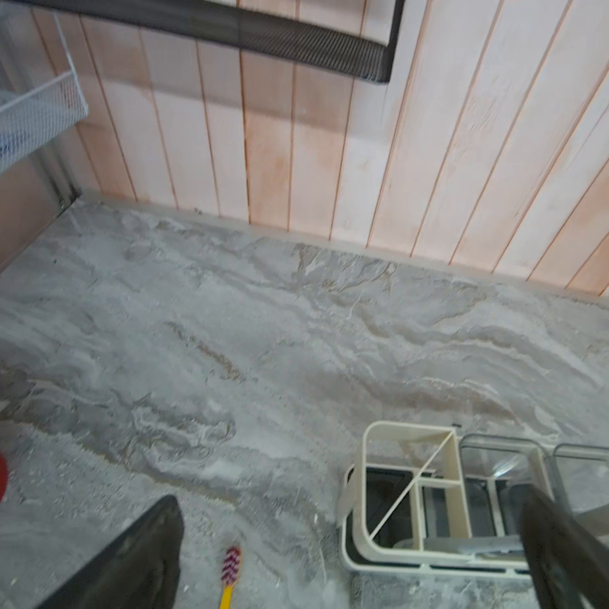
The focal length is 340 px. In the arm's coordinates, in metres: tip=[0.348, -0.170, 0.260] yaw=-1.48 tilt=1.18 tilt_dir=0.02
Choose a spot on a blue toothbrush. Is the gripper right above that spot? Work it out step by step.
Blue toothbrush: at (467, 546)
Spot straight below the gripper: (300, 584)
Error right in the image ≈ 0.100 m
Error up in the image ≈ 0.012 m
Image right, in the arm's axes = (cos(yaw), sin(yaw)) = (cos(-1.48), sin(-1.48)) = (0.091, -0.996)
Image up, in the arm's axes = (-sin(yaw), cos(yaw)) = (0.996, 0.091)
Move = error right × image right + error up × image up = 0.100 × (0.091, -0.996) + 0.012 × (0.996, 0.091) = (0.021, -0.099) m
Goal = tip + move = (0.348, -0.170) + (0.021, -0.099) = (0.369, -0.269) m
Distance to move = √(0.021² + (-0.099)²) = 0.101 m
Lined up (within 0.02 m)? 0.101 ≥ 0.02, so no
